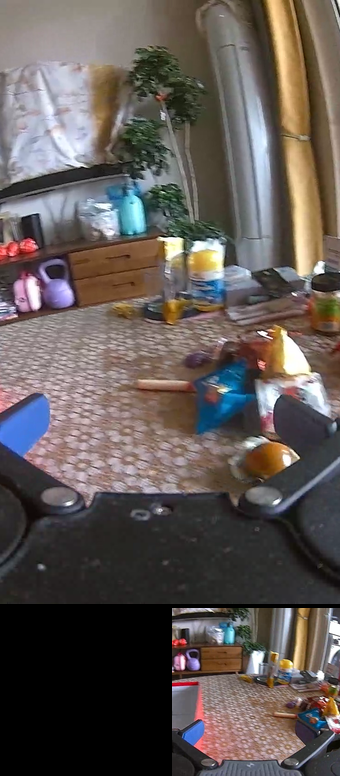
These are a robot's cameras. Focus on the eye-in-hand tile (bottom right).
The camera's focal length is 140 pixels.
the depth at the point at [290, 645]?
[A] 3639mm
[B] 1689mm
[C] 2479mm
[D] 1150mm
B

How much distance separates the camera from the yellow-lidded canister at [285, 672]?
[A] 279mm
[B] 610mm
B

Tell me the distance between the camera and the point at [315, 641].
[A] 816mm
[B] 1508mm
B

The patterned table at [244, 697] — depth?
[A] 1048mm
[B] 515mm
B

How far does the camera sit from the point at [268, 639]?
[A] 1828mm
[B] 1107mm
A

Under 690mm from the camera, the point at [254, 723]?
[A] No
[B] Yes
B

What's the z-distance of the point at [294, 724] from the camera?
[A] 394mm
[B] 595mm
A

Camera-wise, the point at [322, 661] or the point at [264, 690], which is closer?
[A] the point at [322, 661]
[B] the point at [264, 690]
B

